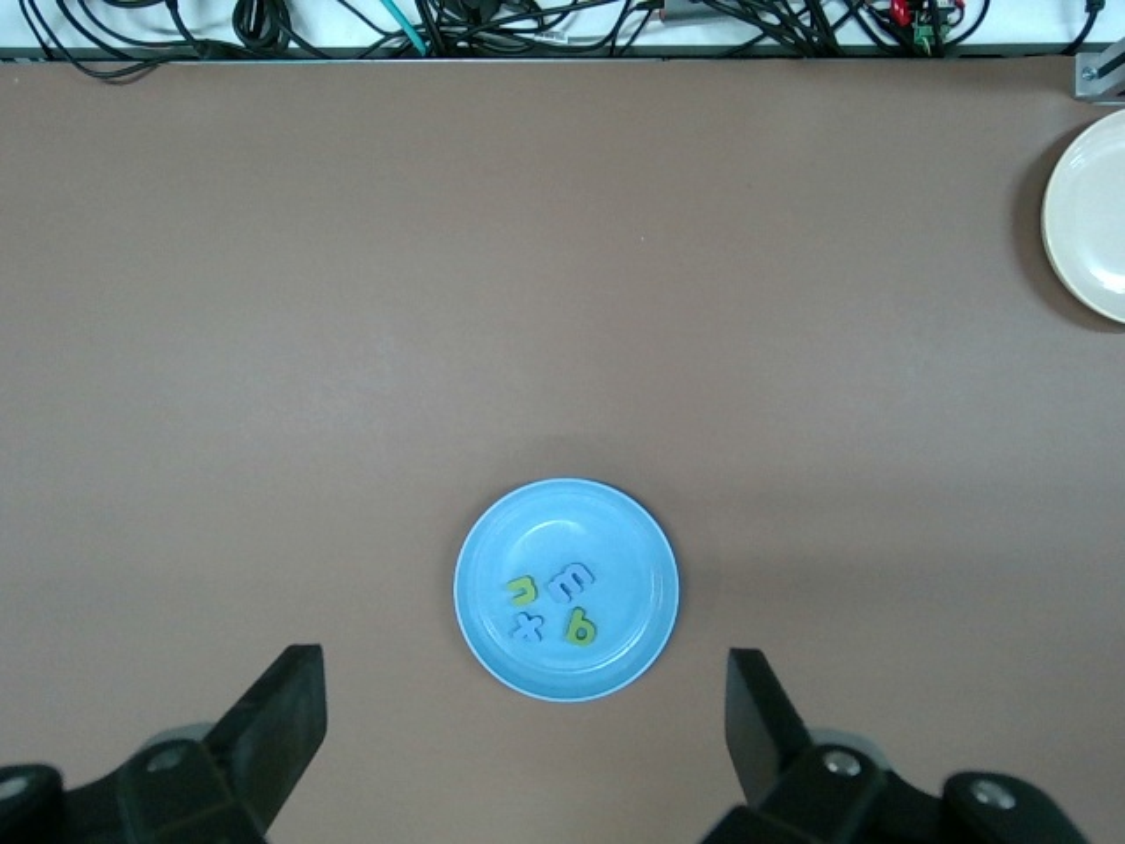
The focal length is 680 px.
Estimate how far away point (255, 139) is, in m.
0.635
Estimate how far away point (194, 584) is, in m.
0.631
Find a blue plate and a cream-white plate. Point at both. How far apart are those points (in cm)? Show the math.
Blue plate: at (640, 616), depth ≈ 62.1 cm
Cream-white plate: at (1099, 211), depth ≈ 62.4 cm
Gap across the image ≈ 56.4 cm
Depth gap = 62.4 − 62.1 = 0.3 cm
Straight-line distance = √(gap across the image² + depth gap²) = √(56.4² + 0.3²) = 56.4 cm
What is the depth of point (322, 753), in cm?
63.0
